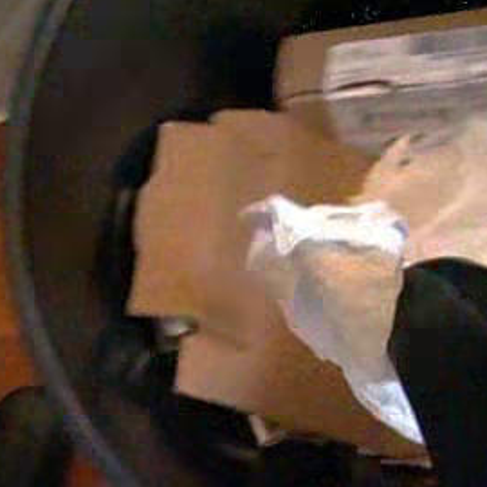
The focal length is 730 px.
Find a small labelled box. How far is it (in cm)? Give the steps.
Location: (439, 58)
Edges: (421, 18), (430, 128)
Apparent size = sqrt((430 - 421)^2 + (128 - 18)^2) = 110 px
Real size: about 4.9 cm
Depth = focal length * real size / apparent size = 730 * 4.9 / 110 = 32.5 cm
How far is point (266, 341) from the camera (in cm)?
33.4
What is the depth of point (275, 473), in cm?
31.2
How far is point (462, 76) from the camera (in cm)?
32.7
